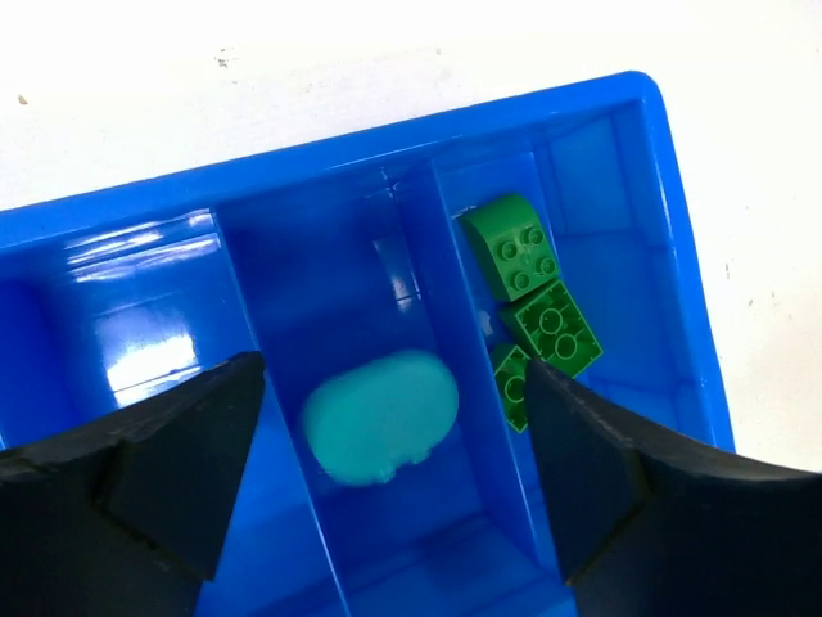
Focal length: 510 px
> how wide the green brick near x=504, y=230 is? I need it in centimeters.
3.6
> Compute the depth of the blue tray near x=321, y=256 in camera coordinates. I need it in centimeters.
23.7
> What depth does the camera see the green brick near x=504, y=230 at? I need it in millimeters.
241
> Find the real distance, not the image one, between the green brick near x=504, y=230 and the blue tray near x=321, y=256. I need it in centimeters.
8.7
